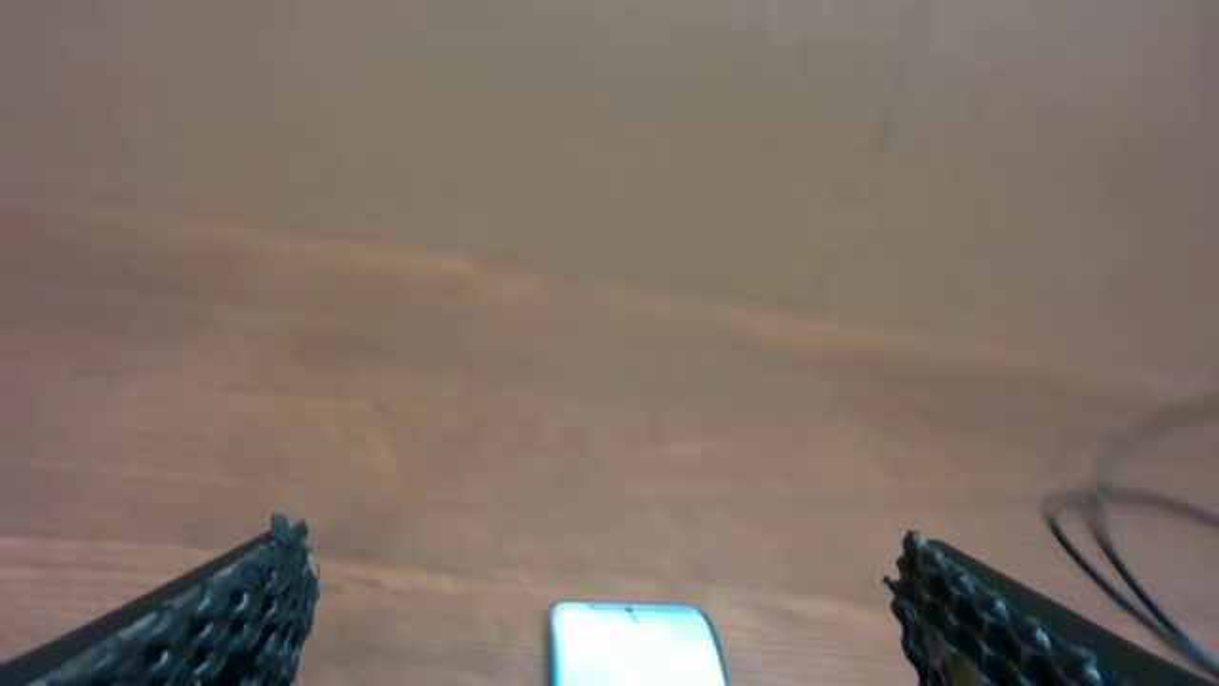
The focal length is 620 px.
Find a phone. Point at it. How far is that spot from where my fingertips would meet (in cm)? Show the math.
Where the fingertips would meet: pixel (605, 563), depth ≈ 9.5 cm
Phone: pixel (623, 645), depth ≈ 27.2 cm
Forward = object depth - fingertip depth = 27.2 - 9.5 = 17.7 cm
Right of the fingertips ≈ 0.6 cm
Down from the fingertips ≈ 9.9 cm
Straight-line distance = √(forward² + right² + down²) = √(17.7² + 0.6² + 9.9²) = 20.3 cm
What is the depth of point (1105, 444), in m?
0.526
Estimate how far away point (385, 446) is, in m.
0.361
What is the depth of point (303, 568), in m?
0.094
